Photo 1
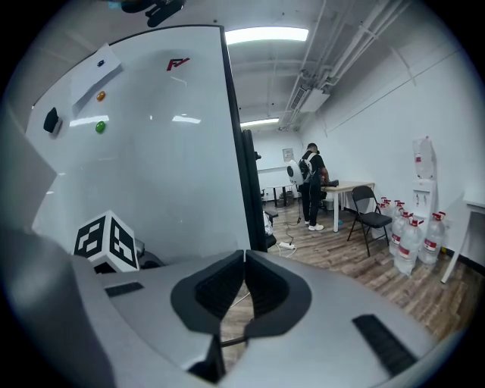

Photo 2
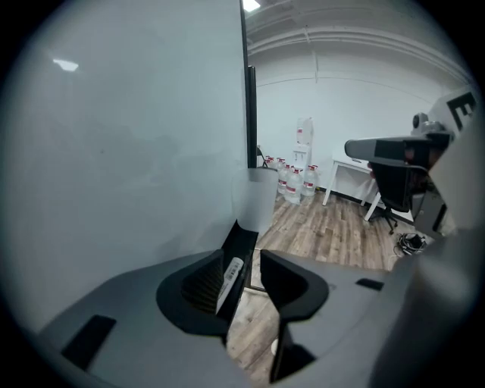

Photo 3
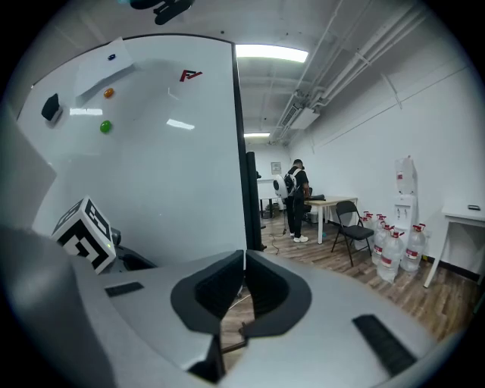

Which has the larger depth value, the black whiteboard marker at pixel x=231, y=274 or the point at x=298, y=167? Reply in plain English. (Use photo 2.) Looks like the point at x=298, y=167.
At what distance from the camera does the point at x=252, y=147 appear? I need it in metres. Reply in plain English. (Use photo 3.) The depth is 4.79 m.
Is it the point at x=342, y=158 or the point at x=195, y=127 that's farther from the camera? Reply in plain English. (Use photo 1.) That's the point at x=342, y=158.
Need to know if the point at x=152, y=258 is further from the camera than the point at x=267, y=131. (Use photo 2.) no
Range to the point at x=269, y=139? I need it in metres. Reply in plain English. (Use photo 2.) Somewhere near 2.49 m.
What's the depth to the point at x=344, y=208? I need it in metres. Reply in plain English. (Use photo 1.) Maybe 2.52 m.
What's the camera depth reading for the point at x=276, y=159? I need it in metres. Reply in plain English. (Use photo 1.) Maybe 4.61 m.
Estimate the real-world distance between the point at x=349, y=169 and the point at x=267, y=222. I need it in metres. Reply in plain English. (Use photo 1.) Roughly 2.65 m in a straight line.
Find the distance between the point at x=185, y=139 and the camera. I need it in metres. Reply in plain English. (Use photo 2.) Looks like 0.08 m.
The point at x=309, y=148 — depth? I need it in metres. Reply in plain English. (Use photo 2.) Looks like 1.86 m.
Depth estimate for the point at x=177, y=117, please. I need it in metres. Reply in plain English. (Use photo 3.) Depth: 0.22 m.
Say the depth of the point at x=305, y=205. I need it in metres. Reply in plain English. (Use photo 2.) Estimated at 1.75 m.
